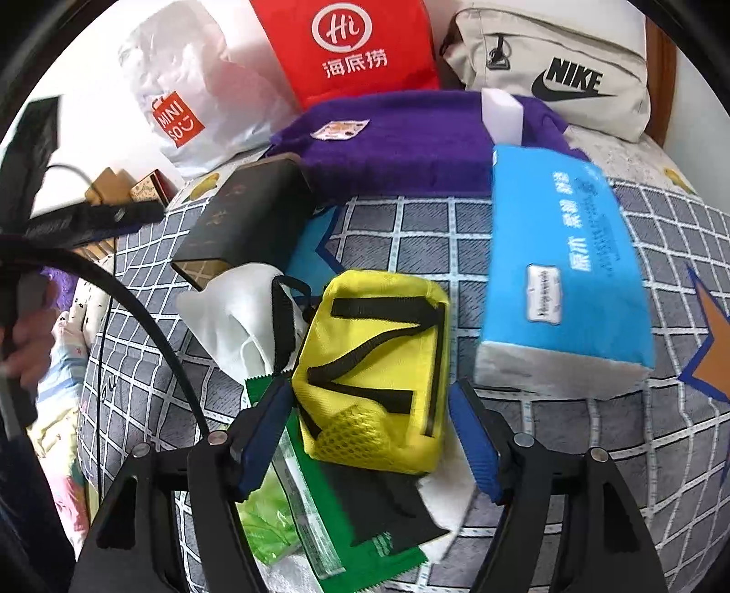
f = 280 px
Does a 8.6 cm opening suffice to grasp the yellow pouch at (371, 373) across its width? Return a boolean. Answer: True
